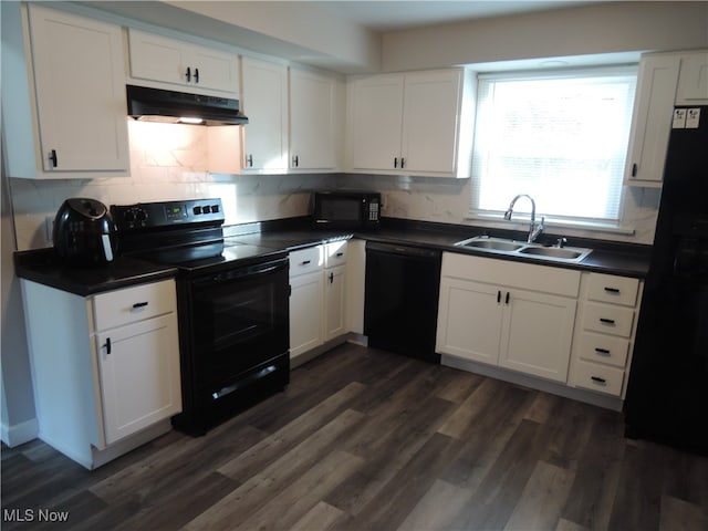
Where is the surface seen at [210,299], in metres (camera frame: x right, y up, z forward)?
(-0.75, -0.18, 2.62)

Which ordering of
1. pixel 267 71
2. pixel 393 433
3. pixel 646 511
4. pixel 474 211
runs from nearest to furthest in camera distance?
pixel 646 511
pixel 393 433
pixel 267 71
pixel 474 211

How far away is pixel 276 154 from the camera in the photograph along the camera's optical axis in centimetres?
349

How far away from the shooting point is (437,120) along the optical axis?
3713 mm

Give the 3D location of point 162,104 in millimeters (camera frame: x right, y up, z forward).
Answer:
(-1009, 846, 2609)

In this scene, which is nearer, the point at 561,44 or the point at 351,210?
the point at 561,44

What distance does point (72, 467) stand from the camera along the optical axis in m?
2.40

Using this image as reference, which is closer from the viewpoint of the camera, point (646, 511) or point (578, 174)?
point (646, 511)

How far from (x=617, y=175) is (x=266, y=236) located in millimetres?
2499

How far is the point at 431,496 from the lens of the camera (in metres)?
2.26

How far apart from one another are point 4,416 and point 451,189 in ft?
10.8

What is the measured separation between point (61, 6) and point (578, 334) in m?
3.21

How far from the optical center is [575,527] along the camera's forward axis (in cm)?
209

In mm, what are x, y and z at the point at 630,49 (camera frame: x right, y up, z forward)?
(1637, 1283, 2945)

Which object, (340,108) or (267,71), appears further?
(340,108)

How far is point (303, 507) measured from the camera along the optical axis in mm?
2168

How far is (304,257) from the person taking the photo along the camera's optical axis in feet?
11.1

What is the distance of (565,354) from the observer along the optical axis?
122 inches

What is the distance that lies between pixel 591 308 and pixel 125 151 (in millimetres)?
2755

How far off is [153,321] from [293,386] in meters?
1.15

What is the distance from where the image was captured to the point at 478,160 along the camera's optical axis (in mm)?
3893

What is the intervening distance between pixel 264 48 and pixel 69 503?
2.68 meters

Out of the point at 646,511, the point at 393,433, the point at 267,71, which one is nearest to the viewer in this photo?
the point at 646,511
